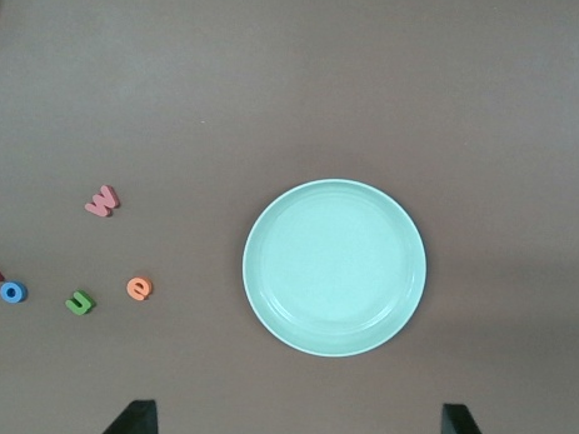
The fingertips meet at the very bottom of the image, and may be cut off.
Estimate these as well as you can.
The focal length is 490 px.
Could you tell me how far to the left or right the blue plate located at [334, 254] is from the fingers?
1.3cm right.
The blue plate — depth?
54.0cm.
